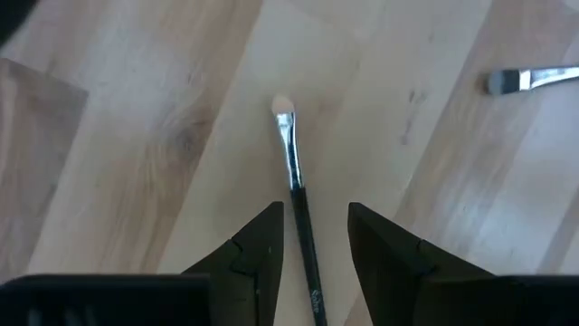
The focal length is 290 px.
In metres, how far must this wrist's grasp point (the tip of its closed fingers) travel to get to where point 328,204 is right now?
0.018

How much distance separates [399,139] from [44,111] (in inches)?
5.37

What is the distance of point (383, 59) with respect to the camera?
0.395ft

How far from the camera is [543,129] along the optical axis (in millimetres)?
140

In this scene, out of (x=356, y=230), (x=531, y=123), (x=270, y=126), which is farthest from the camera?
(x=531, y=123)

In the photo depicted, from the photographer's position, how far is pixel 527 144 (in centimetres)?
14.0

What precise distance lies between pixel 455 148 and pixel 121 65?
0.142m

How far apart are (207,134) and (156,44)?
36 millimetres

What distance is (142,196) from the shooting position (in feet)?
0.368

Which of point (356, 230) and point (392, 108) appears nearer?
point (356, 230)

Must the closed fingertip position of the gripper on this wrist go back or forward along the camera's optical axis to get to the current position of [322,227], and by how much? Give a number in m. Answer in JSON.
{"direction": "forward", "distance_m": 0.018}

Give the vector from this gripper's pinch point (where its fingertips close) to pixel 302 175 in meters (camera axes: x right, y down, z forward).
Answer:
(-0.005, -0.015, 0.013)

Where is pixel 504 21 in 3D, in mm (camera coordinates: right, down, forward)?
(94, -64, 128)

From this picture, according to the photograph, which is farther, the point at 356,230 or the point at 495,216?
the point at 495,216

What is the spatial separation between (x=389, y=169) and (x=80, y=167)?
123 mm

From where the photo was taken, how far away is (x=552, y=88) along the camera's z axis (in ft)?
0.451

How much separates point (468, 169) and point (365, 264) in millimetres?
82

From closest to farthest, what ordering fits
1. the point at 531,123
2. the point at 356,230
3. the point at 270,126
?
1. the point at 356,230
2. the point at 270,126
3. the point at 531,123

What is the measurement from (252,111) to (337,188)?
48 mm

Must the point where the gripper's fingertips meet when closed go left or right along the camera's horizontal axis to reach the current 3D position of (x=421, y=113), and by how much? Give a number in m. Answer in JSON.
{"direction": "right", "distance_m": 0.047}

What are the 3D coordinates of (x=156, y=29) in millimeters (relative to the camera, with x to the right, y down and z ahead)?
(-48, -49, 104)

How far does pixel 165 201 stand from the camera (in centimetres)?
11.4

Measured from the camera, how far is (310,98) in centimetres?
11.8

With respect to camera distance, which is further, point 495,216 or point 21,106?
point 495,216

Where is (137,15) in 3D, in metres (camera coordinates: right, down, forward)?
(-0.054, -0.053, 0.102)

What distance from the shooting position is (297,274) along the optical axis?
0.129 m

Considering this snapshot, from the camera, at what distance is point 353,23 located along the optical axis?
0.116 m
